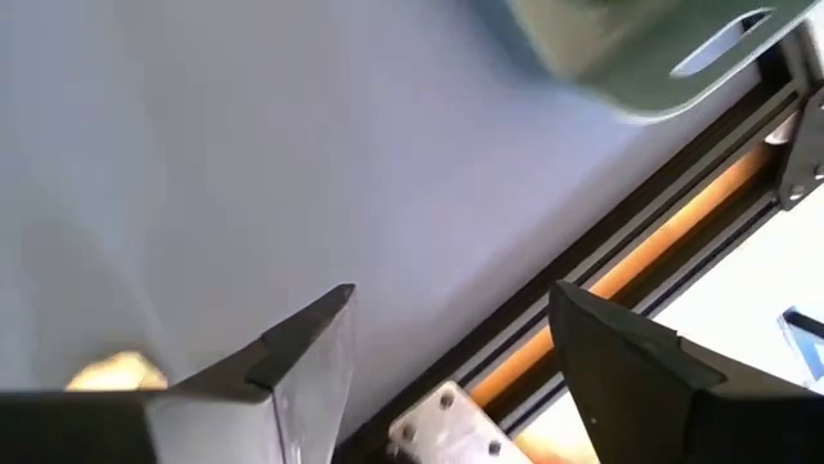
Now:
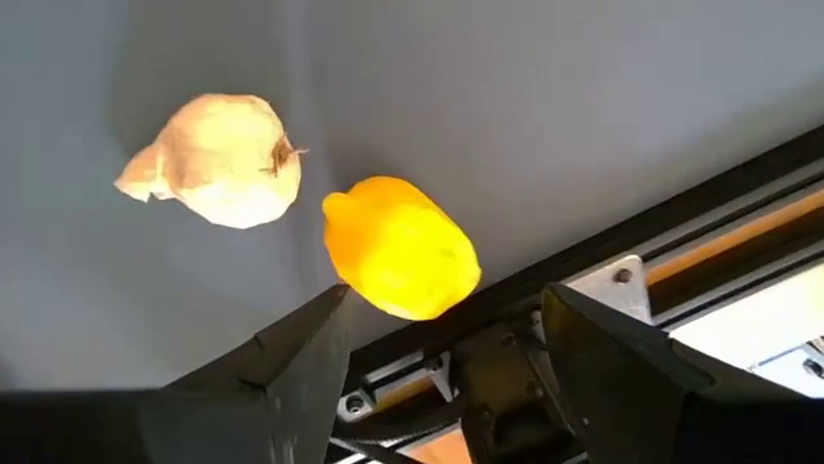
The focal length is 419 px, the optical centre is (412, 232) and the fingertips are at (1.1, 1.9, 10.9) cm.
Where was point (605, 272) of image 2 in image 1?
[432, 401]
